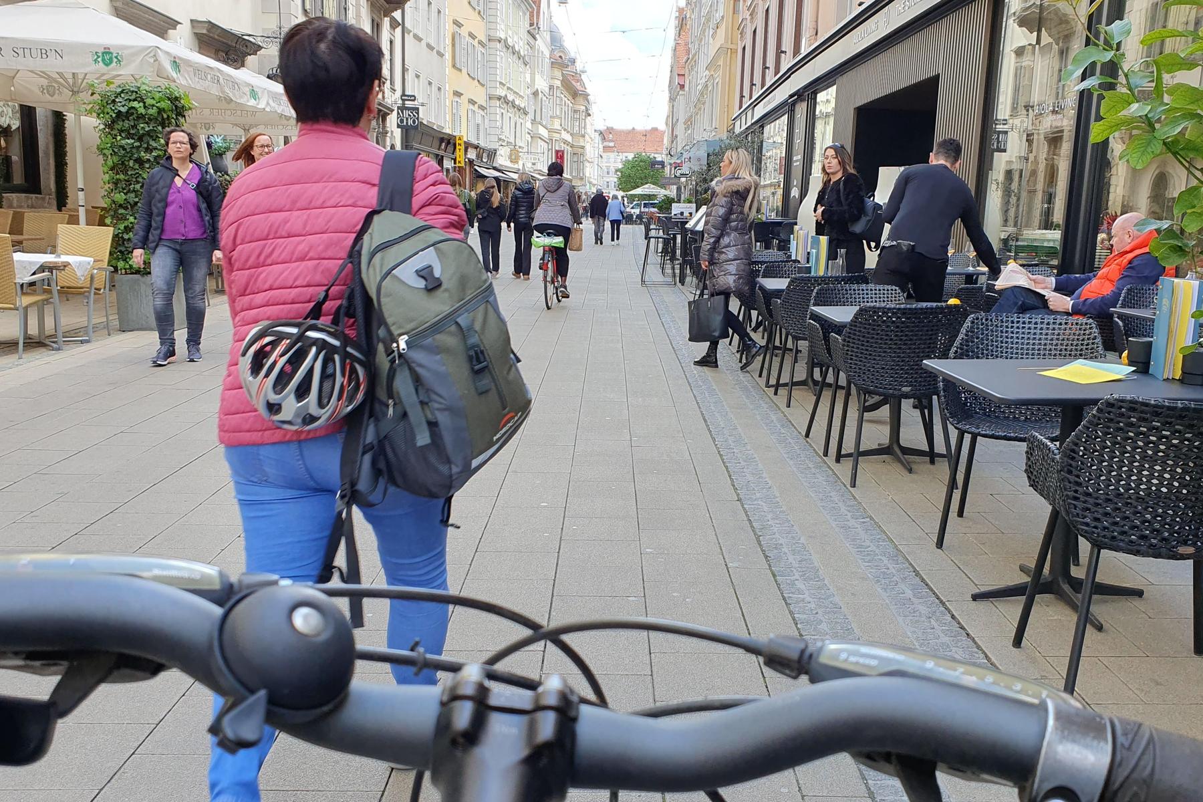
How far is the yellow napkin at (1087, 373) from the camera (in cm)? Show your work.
Edge pixels: (1040, 373), (1134, 368)
Real size ≈ 37.1 cm
Size in pixels = √((1134 − 1040)² + (373 − 368)²) = 94 px
Focal length ≈ 1060 px
Distance = focal length × real size / size in pixels = 1060 × 37.1 / 94 = 418.4 cm
